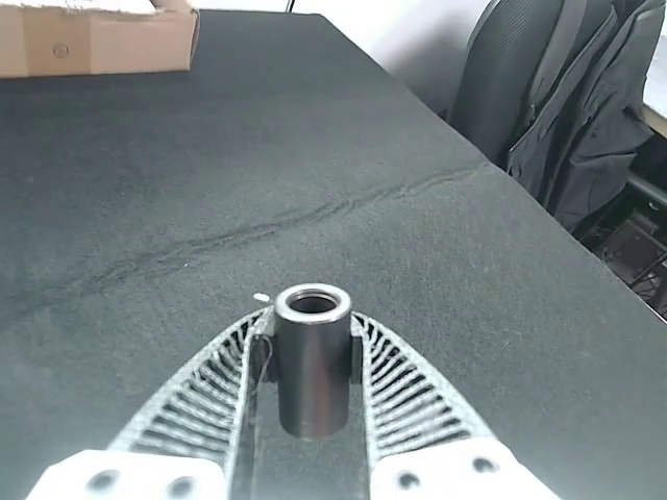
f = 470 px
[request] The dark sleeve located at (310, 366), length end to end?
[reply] 41 mm
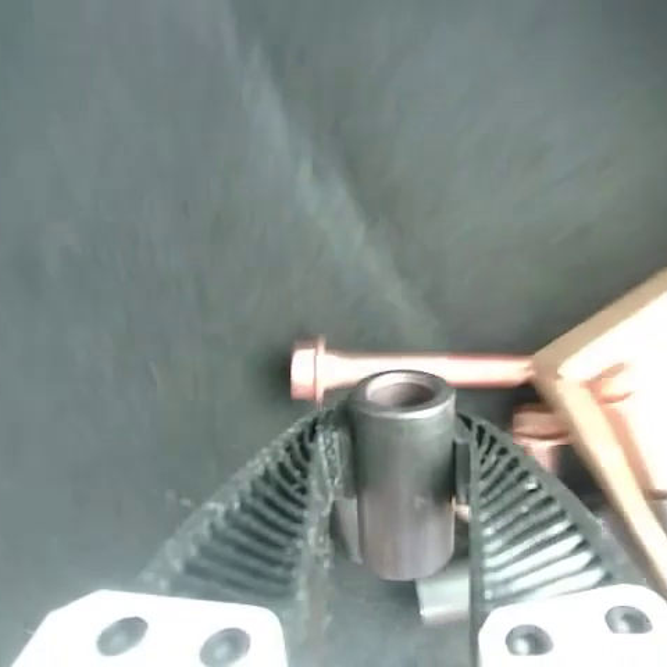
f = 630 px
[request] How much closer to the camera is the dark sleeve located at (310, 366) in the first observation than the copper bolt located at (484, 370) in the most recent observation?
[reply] 94 mm
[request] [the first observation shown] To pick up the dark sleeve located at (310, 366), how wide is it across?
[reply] 20 mm
